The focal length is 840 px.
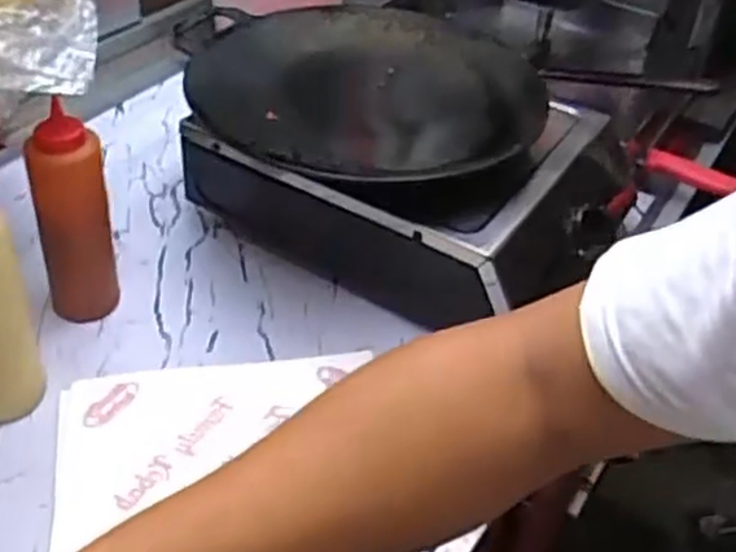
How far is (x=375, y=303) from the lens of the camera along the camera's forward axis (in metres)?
0.78

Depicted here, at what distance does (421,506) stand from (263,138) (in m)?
0.39

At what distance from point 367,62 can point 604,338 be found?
525mm

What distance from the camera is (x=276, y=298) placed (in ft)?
2.58

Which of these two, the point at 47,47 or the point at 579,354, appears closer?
the point at 579,354

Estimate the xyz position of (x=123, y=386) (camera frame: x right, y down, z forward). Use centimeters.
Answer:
(-19.8, 8.9, 69.0)

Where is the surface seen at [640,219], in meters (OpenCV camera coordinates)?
(0.287, -0.061, 0.901)

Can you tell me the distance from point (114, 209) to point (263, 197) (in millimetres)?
188

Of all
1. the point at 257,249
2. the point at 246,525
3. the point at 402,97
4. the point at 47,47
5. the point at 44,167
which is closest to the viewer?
the point at 246,525

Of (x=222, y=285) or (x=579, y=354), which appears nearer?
(x=579, y=354)

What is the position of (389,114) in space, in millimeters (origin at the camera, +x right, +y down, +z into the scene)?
(19, -144, 744)

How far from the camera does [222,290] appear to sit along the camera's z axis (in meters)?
0.79

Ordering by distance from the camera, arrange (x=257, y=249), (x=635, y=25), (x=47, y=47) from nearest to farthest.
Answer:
(x=47, y=47), (x=257, y=249), (x=635, y=25)

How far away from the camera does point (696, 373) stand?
34.5 cm

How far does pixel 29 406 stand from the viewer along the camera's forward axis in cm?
67.0

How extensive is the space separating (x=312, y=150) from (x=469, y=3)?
56.5 centimetres

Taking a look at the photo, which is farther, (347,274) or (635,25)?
(635,25)

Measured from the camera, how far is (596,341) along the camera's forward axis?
1.229ft

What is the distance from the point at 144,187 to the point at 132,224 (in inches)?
2.74

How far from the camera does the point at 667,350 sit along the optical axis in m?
0.35

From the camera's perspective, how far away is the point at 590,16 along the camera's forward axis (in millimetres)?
1068

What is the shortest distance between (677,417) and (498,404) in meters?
0.08

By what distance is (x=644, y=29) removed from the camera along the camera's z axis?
1.11 meters
